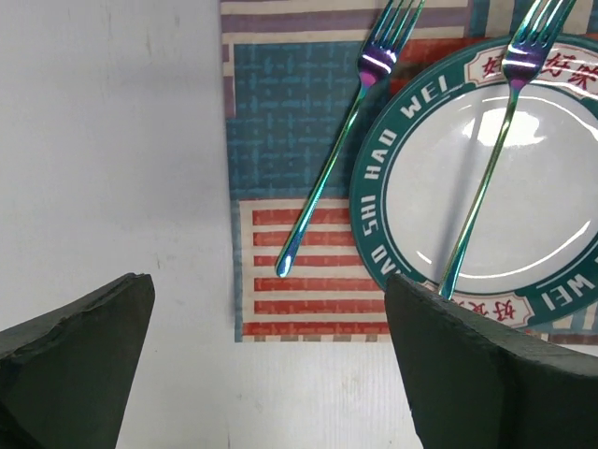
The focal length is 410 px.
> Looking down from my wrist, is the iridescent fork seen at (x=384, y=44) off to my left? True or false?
false
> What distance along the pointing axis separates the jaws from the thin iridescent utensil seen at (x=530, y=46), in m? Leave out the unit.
0.153
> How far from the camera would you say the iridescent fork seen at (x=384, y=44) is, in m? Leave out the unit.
0.259
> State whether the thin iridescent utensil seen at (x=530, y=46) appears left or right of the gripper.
right
